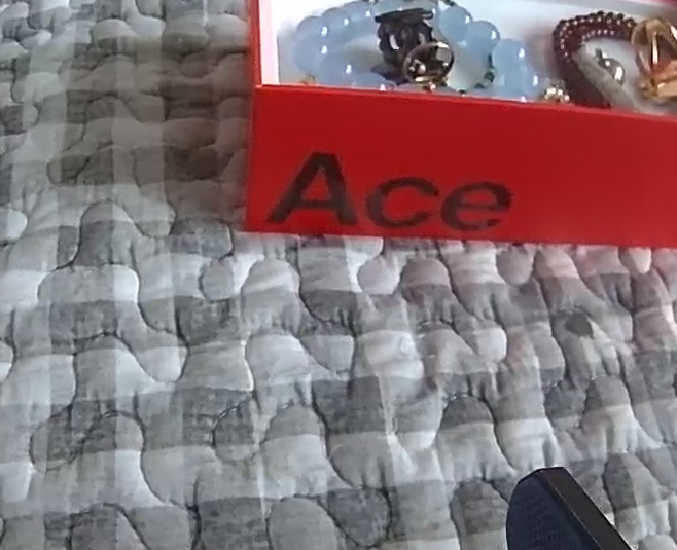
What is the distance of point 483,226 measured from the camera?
0.237m

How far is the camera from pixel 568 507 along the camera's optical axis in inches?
4.07

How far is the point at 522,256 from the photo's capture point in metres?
0.242

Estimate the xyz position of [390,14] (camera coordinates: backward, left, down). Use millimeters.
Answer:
(-225, -18, -79)

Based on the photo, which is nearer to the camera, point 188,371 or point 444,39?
point 188,371

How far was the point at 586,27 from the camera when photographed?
0.833ft

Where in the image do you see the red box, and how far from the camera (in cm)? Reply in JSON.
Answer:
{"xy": [497, 171], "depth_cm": 21.6}

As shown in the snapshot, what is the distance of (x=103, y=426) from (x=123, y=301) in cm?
3.9

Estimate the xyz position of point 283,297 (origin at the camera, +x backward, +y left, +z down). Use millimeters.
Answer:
(-216, 16, 6)

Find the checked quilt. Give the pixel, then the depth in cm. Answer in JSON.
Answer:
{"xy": [188, 480], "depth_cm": 17.8}

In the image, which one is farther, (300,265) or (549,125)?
(300,265)

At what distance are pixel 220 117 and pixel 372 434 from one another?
127 mm

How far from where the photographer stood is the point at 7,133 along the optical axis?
0.804 feet

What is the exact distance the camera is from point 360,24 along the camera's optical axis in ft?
0.742

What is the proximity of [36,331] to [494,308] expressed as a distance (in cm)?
13.4

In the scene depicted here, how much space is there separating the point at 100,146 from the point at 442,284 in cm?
12.1

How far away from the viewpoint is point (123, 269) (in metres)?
0.214

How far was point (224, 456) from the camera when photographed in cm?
18.5

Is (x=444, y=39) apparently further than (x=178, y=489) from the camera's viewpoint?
Yes
